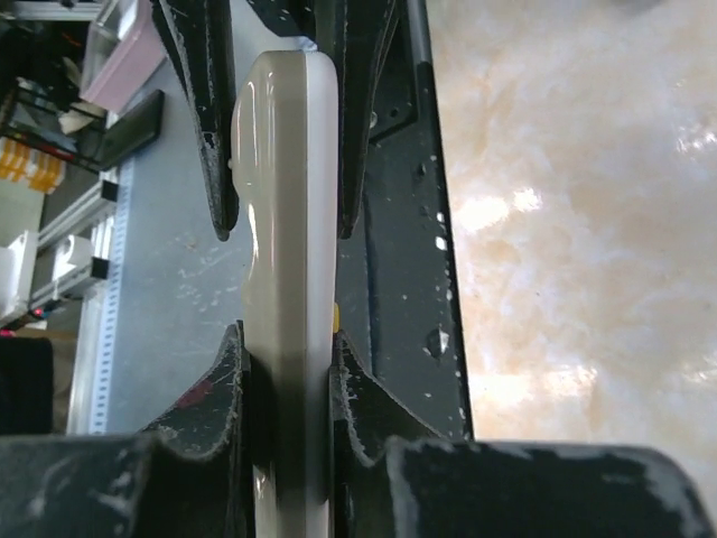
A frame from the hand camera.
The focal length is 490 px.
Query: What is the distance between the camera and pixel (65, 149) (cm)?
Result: It's roughly 291.0 cm from the lens.
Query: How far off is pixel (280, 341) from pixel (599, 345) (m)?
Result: Best guess: 0.208 m.
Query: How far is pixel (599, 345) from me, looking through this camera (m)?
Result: Roughly 0.254 m from the viewpoint.
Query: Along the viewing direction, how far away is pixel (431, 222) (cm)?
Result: The depth is 33.2 cm.
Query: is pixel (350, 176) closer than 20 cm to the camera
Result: yes
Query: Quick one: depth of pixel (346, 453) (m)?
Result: 0.062 m, roughly.
